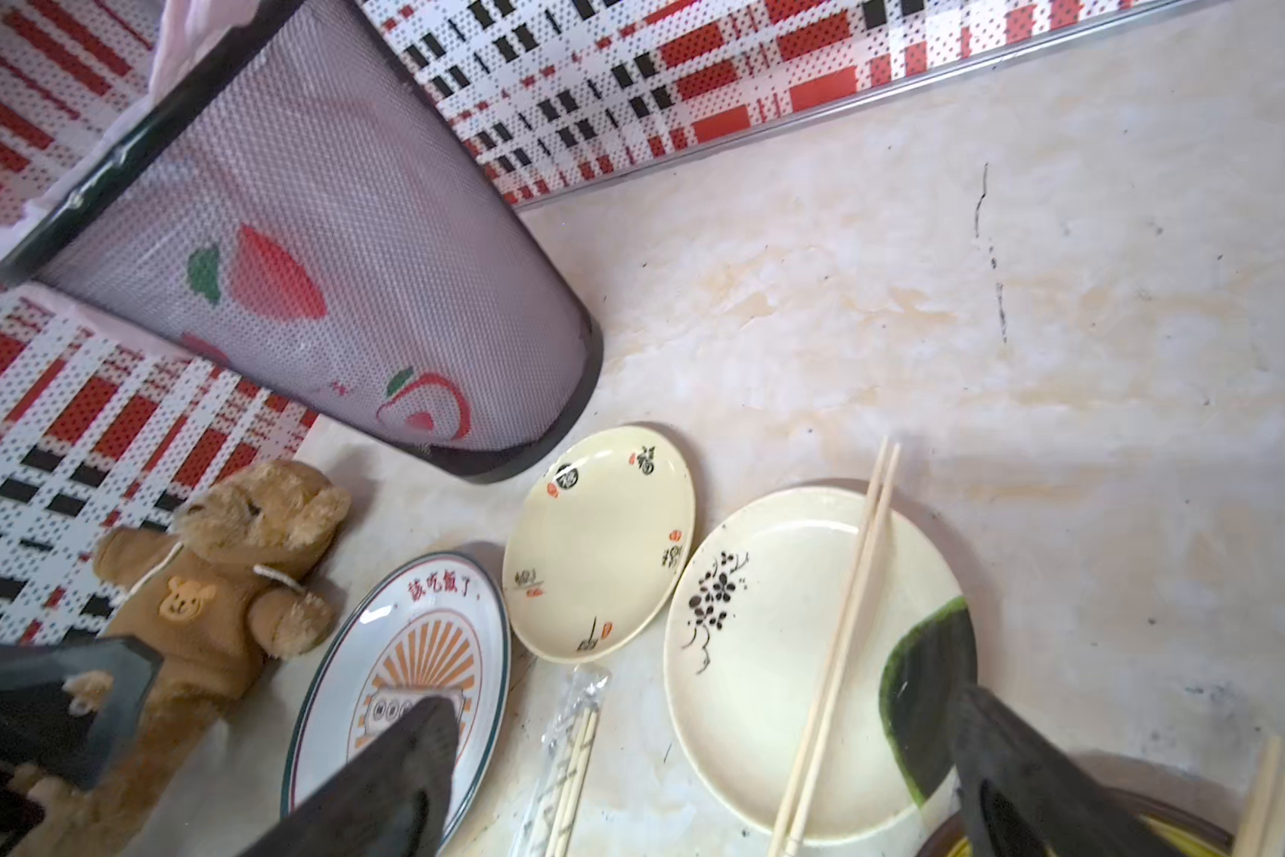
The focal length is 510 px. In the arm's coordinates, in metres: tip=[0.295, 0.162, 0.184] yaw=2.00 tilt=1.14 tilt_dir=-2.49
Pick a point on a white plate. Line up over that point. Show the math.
White plate: at (745, 653)
Where the gripper would land: (871, 796)
Offset right in the image ~ -0.055 m
Offset up in the image ~ 0.063 m
Image right, in the arm's axes = (cos(yaw), sin(yaw)) = (cos(2.00), sin(2.00)) = (-0.416, 0.909)
Image up, in the arm's axes = (-sin(yaw), cos(yaw)) = (-0.909, -0.416)
Move = offset right * image right + offset up * image up = -0.055 * (-0.416, 0.909) + 0.063 * (-0.909, -0.416) = (-0.034, -0.076) m
Target = tip + move = (0.295, 0.162) + (-0.034, -0.076) = (0.261, 0.086) m
Distance to move = sqrt((-0.034)**2 + (-0.076)**2) = 0.083 m
Lined up to begin with (within 0.02 m)? 0.083 >= 0.02, so no
